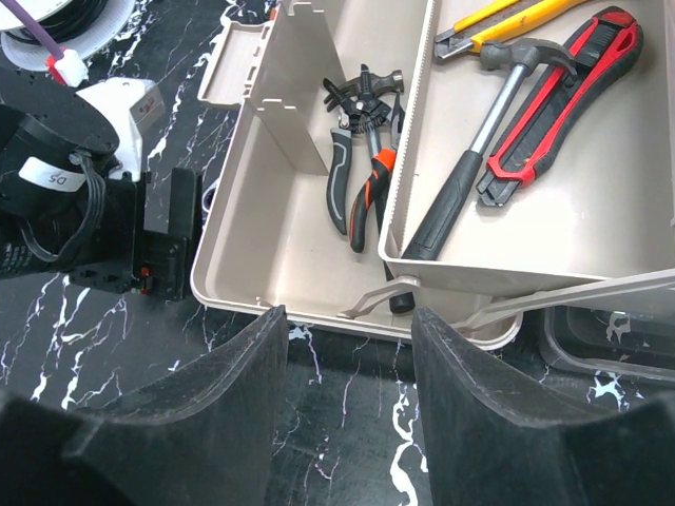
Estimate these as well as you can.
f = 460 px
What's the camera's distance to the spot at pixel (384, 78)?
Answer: 45.2 centimeters
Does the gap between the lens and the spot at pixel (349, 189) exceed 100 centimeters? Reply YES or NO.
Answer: NO
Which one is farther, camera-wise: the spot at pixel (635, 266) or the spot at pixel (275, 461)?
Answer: The spot at pixel (275, 461)
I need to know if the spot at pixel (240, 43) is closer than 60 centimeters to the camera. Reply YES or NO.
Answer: YES
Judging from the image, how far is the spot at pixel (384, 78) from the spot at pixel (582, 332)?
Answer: 29.5 centimeters
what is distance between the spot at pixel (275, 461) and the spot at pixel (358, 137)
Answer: 30.1 centimeters
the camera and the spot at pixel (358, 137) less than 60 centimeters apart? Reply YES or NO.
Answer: YES
